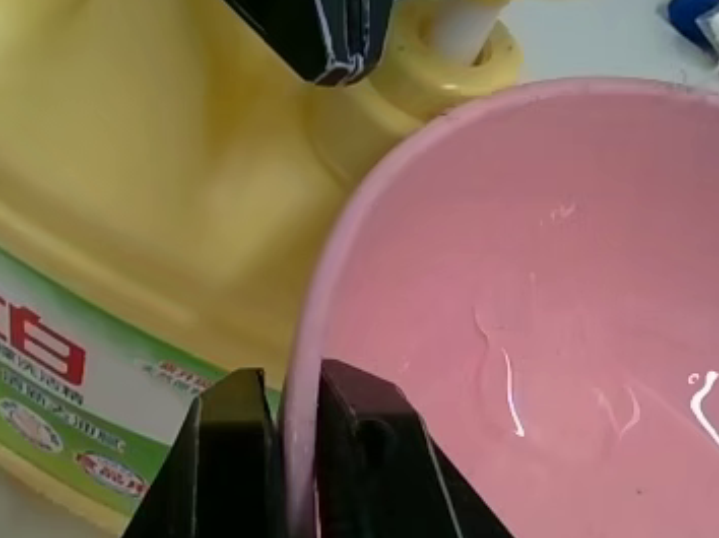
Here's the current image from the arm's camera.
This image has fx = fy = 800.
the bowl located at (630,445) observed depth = 15.1 cm
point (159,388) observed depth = 14.5 cm
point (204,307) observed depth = 12.6 cm
